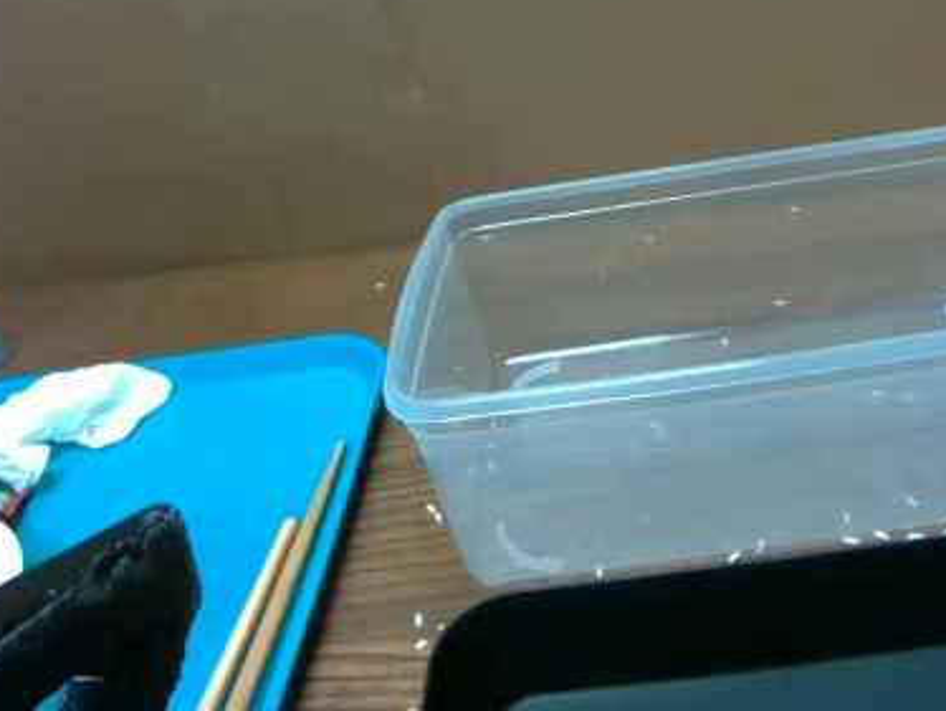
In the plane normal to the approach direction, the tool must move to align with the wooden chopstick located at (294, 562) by 4.8 in left and 7.5 in down.
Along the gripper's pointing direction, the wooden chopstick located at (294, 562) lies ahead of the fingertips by 7.3 in.
